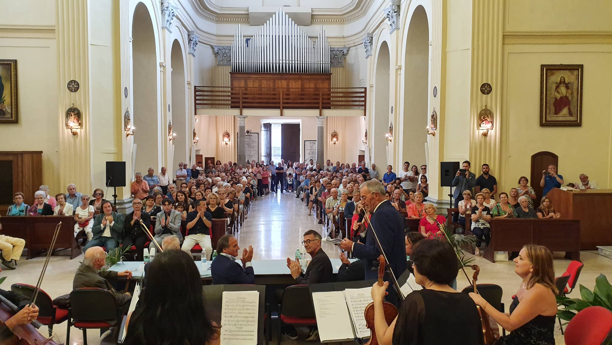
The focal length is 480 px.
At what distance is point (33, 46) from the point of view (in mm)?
9984

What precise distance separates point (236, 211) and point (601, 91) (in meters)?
8.62

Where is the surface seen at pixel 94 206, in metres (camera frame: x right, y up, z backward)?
(-4.07, -0.65, -9.18)

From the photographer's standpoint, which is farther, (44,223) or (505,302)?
(44,223)

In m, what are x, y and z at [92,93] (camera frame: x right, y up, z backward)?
(-4.48, 1.65, -10.00)

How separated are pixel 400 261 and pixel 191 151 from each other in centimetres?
1740

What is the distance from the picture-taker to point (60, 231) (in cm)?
846

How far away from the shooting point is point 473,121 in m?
10.3

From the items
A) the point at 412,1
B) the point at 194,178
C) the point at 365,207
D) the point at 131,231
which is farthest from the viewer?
the point at 194,178

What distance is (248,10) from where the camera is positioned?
22.8m

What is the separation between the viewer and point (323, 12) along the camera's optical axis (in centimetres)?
2297

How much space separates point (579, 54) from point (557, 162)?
94.1 inches

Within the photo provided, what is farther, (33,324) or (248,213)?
(248,213)

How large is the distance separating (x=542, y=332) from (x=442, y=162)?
22.8 feet

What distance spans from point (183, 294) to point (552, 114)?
34.7ft

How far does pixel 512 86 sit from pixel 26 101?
34.4 ft

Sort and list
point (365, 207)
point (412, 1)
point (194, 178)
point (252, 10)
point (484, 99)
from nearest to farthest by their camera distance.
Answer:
point (365, 207), point (484, 99), point (412, 1), point (194, 178), point (252, 10)

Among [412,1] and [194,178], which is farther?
[194,178]

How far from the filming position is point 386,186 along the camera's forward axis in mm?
12477

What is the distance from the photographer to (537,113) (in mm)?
10578

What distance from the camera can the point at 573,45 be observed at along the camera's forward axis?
10477 mm

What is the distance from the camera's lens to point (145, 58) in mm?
14297

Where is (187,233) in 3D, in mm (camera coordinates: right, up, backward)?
(-1998, -1023, -8055)
